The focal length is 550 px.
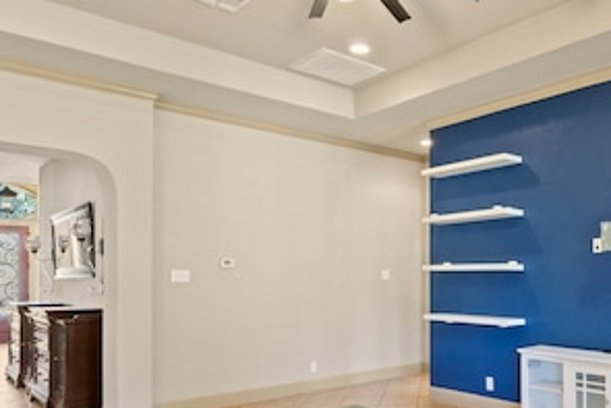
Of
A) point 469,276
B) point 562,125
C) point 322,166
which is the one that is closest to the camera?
point 562,125

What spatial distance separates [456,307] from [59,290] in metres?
5.35

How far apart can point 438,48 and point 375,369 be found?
12.8ft

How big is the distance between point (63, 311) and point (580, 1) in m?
5.32

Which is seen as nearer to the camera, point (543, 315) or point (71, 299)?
point (543, 315)

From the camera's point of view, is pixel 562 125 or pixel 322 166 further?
pixel 322 166

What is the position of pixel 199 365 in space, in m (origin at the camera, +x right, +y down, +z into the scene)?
(-0.95, 1.58, 5.57)

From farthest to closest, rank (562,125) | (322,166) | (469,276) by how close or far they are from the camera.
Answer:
(322,166), (469,276), (562,125)

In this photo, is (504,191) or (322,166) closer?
(504,191)

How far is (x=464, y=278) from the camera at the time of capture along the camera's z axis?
209 inches

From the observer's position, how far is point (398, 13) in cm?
315

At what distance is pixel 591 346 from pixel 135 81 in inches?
172

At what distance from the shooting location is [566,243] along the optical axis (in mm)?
4291

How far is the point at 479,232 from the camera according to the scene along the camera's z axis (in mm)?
5179

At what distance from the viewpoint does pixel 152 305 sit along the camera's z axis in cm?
537

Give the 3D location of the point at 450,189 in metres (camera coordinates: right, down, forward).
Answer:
(1.54, -0.15, 5.56)

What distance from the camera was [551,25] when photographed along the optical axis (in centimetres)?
380

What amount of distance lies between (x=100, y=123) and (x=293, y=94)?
162 cm

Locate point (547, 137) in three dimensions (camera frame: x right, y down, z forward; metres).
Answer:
(2.14, -0.59, 4.54)

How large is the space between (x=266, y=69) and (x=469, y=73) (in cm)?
187

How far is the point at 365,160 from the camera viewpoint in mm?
6853

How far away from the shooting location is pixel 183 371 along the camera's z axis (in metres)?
5.49

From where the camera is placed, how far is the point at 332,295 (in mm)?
6401
